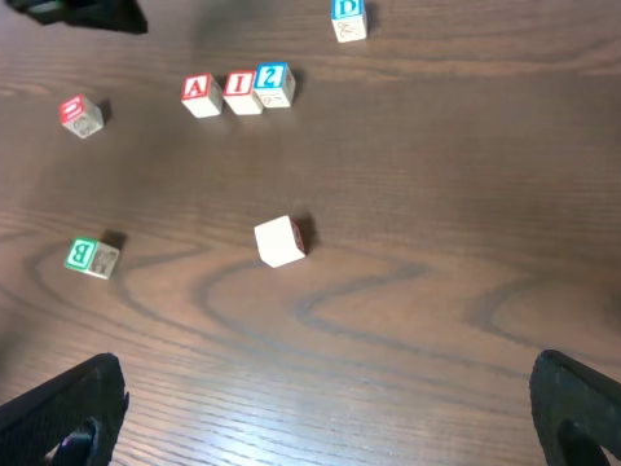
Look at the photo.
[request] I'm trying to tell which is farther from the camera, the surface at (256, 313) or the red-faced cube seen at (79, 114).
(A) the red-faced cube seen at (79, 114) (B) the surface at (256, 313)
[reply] A
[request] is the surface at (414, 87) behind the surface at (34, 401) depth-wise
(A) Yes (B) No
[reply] A
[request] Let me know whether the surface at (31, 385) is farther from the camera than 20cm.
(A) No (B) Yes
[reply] B
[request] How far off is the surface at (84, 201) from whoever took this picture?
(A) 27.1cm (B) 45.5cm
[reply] B
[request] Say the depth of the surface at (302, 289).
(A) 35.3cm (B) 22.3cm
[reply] A
